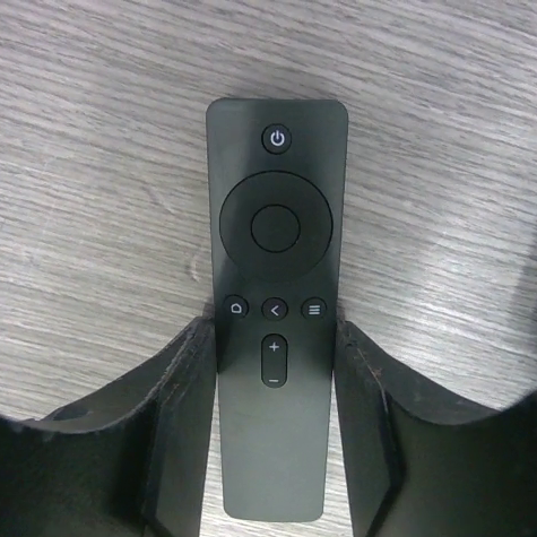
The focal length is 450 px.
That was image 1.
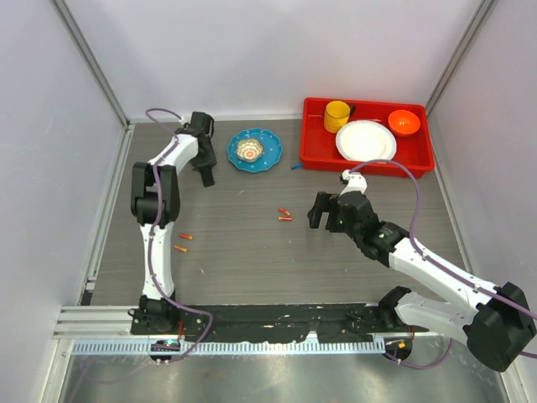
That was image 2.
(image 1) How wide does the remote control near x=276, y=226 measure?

3.6cm

